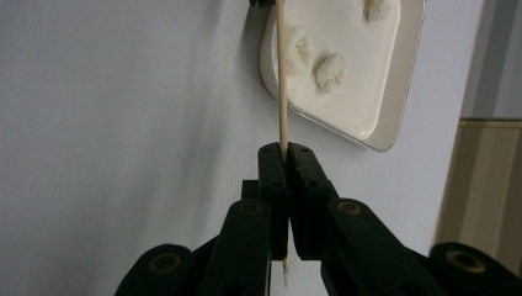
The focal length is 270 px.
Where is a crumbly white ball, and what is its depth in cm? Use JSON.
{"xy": [329, 77], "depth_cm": 16.3}
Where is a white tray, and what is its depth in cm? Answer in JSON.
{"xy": [360, 111], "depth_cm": 20.6}
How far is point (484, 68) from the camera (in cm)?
119.7
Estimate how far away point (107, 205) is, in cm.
10.0
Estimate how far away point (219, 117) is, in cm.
12.8
